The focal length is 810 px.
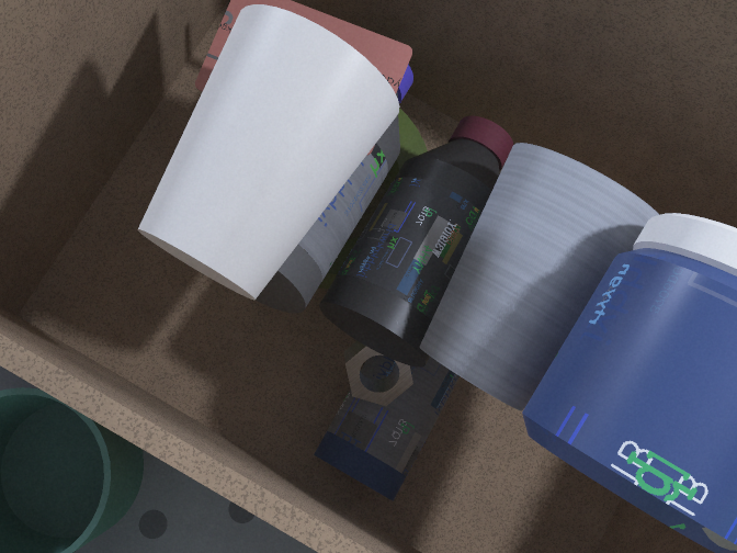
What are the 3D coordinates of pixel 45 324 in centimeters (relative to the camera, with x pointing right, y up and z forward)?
(-18.9, -2.8, 46.9)

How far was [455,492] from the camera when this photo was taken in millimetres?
481

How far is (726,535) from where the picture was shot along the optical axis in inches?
10.34

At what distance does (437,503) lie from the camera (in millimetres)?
479

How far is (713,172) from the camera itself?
0.430 metres

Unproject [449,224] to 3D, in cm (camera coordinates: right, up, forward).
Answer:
(3.6, 2.4, 37.1)

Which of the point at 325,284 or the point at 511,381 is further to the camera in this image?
the point at 325,284

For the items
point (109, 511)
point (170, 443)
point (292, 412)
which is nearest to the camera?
point (170, 443)

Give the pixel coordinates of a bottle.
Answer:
[417, 243]

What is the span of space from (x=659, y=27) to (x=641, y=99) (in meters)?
0.057

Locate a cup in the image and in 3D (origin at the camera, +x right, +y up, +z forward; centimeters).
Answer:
[267,147], at (-3.6, 4.5, 28.4)

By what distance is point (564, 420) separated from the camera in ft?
0.913

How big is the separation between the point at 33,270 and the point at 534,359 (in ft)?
0.939

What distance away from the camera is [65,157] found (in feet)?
1.346

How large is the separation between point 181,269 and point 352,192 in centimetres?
16.5

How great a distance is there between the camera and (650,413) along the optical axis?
0.263 meters

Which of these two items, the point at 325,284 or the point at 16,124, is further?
the point at 325,284

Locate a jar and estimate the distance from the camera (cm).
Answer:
(692, 379), 26.1 cm

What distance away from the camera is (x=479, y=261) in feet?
1.101

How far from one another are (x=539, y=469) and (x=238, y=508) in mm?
179
